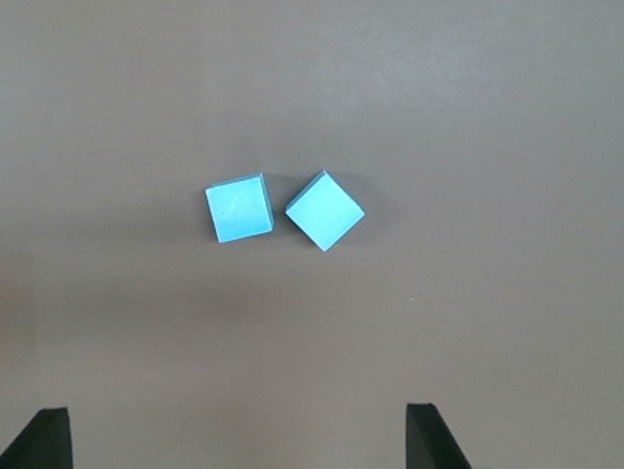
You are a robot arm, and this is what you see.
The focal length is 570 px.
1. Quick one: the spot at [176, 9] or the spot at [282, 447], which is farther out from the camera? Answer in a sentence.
The farther one is the spot at [282, 447].
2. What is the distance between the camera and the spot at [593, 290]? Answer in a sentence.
It's roughly 68.2 centimeters from the lens.
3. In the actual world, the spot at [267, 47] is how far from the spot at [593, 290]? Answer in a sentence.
The distance is about 46.8 centimeters.
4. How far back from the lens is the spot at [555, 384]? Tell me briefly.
Maybe 70.5 centimeters.
